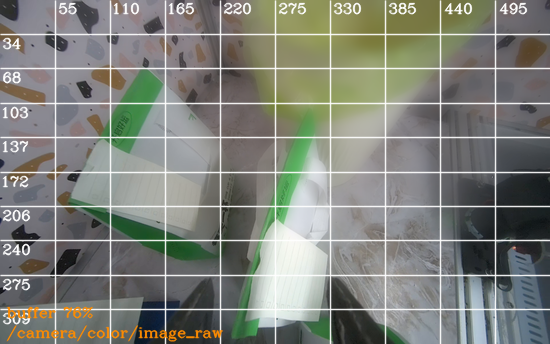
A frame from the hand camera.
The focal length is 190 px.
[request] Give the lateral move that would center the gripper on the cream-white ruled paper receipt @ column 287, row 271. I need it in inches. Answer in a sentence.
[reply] It's 0.5 inches to the right.
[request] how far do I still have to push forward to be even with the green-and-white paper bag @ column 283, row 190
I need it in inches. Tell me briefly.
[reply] Close to 3.3 inches.
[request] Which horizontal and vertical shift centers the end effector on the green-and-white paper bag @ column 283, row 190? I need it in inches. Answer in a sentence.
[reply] I'd say 0.4 inches to the right and 0.1 inches up.
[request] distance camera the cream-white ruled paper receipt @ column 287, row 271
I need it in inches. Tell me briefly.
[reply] Close to 6.8 inches.
